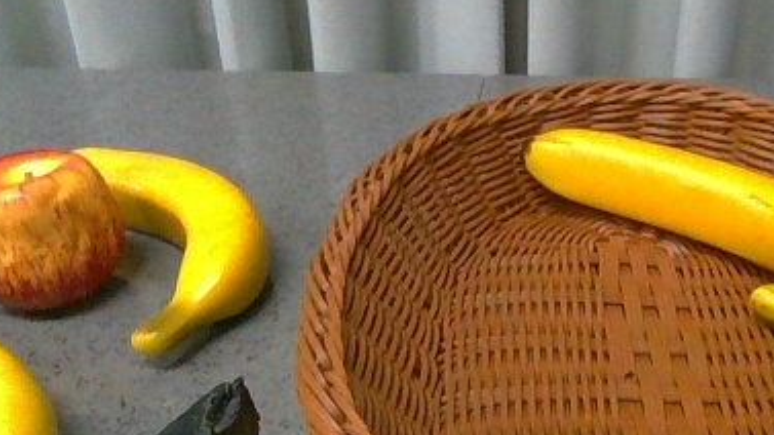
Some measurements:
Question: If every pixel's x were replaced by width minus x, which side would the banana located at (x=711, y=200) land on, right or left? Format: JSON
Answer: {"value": "left"}

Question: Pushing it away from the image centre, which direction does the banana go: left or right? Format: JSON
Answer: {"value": "right"}

